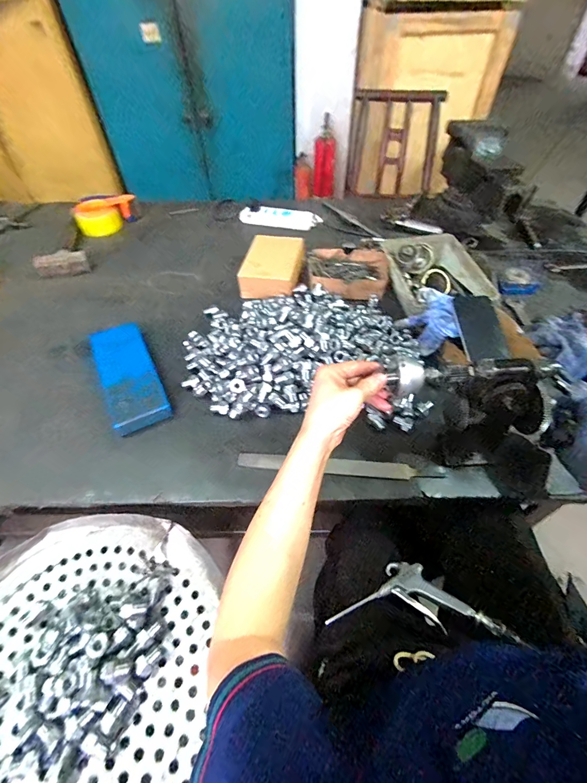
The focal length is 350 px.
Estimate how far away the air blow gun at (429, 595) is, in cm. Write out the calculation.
Endpoints: (325, 623), (527, 643)
Real span ≈ 29.5 cm
Span in the image = sqrt((527 - 325)^2 + (643 - 623)^2) = 203 px
Distance from the camera = focal length * real span / span in the image = 350 * 29.5 / 203 = 50.9 cm
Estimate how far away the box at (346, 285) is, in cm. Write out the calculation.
Endpoints: (308, 273), (388, 275)
Real span ≈ 18.3 cm
Span in the image = sqrt((388 - 308)^2 + (275 - 273)^2) = 80 px
Distance from the camera = focal length * real span / span in the image = 350 * 18.3 / 80 = 80.1 cm
